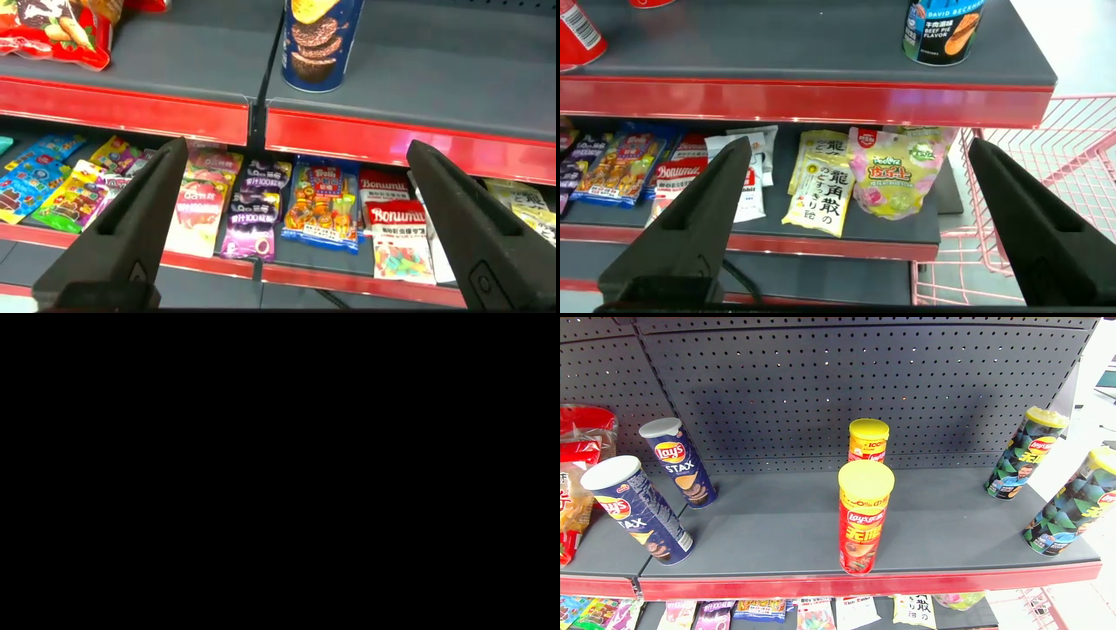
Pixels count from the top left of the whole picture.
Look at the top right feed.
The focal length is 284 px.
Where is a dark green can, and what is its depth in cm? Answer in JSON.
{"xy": [942, 31], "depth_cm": 23.8}
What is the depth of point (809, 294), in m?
0.945
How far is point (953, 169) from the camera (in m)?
1.348
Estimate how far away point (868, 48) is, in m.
0.283
